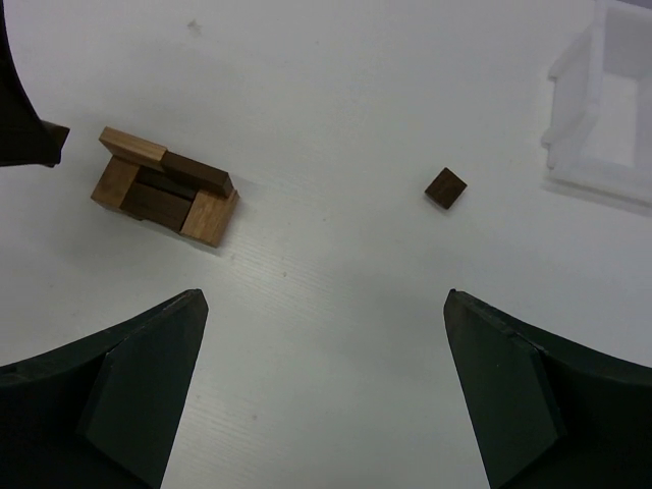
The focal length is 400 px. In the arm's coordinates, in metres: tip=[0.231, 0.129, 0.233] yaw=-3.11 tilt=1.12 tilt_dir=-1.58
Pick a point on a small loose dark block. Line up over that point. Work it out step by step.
Small loose dark block: at (446, 188)
Going straight down, the gripper lands at: (309, 329)
Offset right in the picture ≈ 0.136 m
Offset up in the picture ≈ 0.137 m
Picture right, in the arm's axes = (cos(yaw), sin(yaw)) = (cos(-3.11), sin(-3.11)) = (-1.000, -0.032)
Picture up, in the arm's axes = (-sin(yaw), cos(yaw)) = (0.032, -1.000)
Move = offset right × picture right + offset up × picture up = 0.136 × (-1.000, -0.032) + 0.137 × (0.032, -1.000) = (-0.132, -0.141) m
Goal = tip + move = (0.231, 0.129) + (-0.132, -0.141) = (0.099, -0.012) m
Length of the move = √((-0.132)² + (-0.141)²) = 0.193 m
Lined up before moving (within 0.02 m)? 0.193 ≥ 0.02, so no
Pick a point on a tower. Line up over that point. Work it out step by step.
Tower: at (163, 188)
Going straight down, the gripper lands at: (309, 329)
Offset right in the picture ≈ -0.136 m
Offset up in the picture ≈ 0.126 m
Picture right, in the arm's axes = (cos(yaw), sin(yaw)) = (cos(-3.11), sin(-3.11)) = (-1.000, -0.032)
Picture up, in the arm's axes = (-sin(yaw), cos(yaw)) = (0.032, -1.000)
Move = offset right × picture right + offset up × picture up = -0.136 × (-1.000, -0.032) + 0.126 × (0.032, -1.000) = (0.140, -0.122) m
Goal = tip + move = (0.231, 0.129) + (0.140, -0.122) = (0.371, 0.007) m
Length of the move = √(0.140² + (-0.122)²) = 0.186 m
Lined up before moving (within 0.02 m)? 0.186 ≥ 0.02, so no
